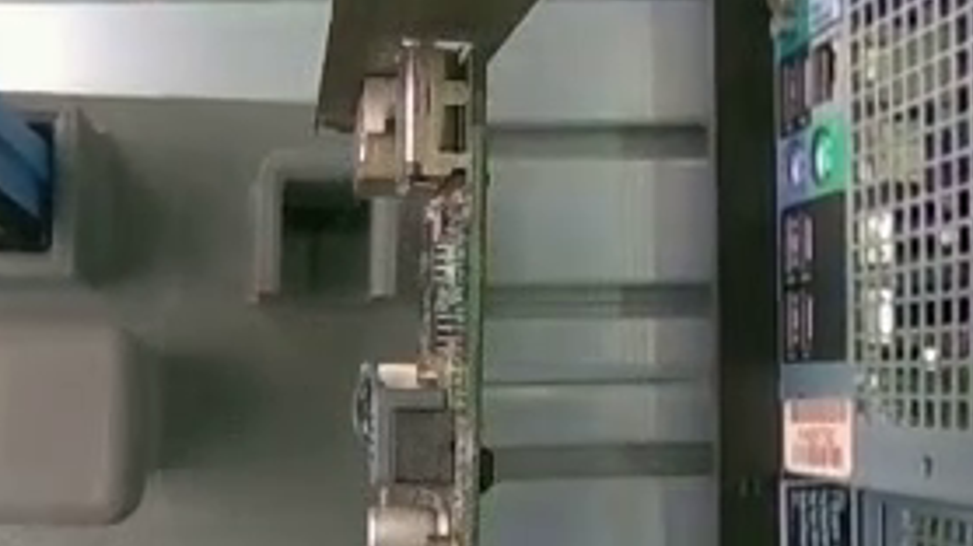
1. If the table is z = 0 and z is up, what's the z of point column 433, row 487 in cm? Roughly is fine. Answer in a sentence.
Its height is 19 cm.
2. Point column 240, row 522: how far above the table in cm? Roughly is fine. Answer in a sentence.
It's 0 cm up.
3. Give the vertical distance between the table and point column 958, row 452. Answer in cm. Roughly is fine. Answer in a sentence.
Its height is 10 cm.
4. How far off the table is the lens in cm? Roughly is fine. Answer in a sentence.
It's 34 cm up.
